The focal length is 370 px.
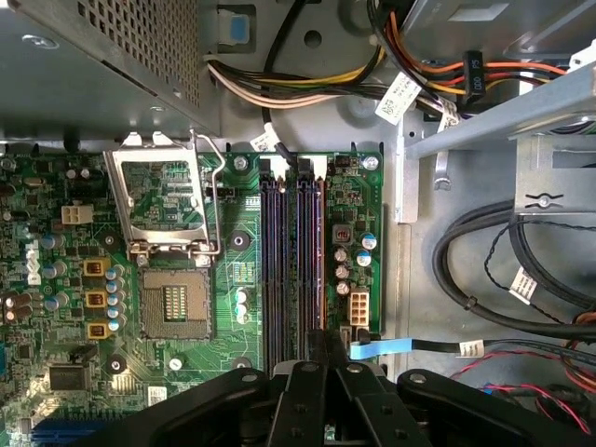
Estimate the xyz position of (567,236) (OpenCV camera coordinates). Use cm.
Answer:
(15.9, 0.5, 21.5)

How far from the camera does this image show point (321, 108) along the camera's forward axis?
0.212 meters

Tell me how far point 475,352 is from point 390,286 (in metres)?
0.057

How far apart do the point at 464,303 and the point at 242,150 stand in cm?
15.5

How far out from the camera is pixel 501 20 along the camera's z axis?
14.6 centimetres

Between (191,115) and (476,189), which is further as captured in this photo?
(476,189)

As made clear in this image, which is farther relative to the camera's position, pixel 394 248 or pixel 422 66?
pixel 394 248

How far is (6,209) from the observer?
0.211m

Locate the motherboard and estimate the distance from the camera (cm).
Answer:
(185, 278), 21.0 cm

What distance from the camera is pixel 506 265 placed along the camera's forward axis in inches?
8.75

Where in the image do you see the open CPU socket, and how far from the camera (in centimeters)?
(171,306), 21.3 centimeters

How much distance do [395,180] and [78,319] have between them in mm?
204

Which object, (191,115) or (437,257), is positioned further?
(437,257)

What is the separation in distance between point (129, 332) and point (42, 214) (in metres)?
0.085

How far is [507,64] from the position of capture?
0.591 ft

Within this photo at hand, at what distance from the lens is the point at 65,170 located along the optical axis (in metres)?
0.207

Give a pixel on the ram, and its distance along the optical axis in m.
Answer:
[320,261], 0.193 m

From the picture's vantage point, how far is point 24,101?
0.128m

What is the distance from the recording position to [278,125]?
0.213 meters

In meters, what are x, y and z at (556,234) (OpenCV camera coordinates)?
(0.153, 0.004, 0.215)
